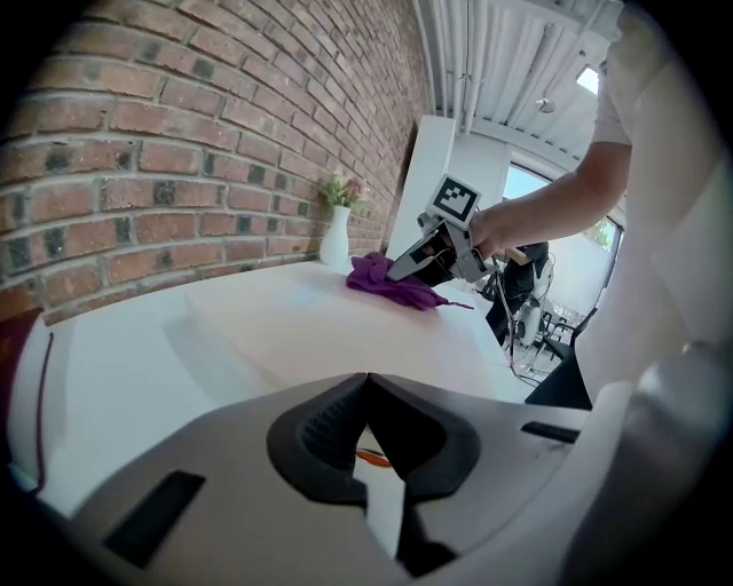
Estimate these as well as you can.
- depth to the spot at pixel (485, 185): 2.01 m
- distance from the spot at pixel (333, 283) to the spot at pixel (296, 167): 0.35 m
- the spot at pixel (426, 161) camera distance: 1.11 m
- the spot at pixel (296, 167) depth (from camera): 0.41 m
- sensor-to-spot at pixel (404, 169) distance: 1.28 m
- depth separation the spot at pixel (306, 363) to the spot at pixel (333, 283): 0.26 m
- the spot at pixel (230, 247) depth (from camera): 0.33 m
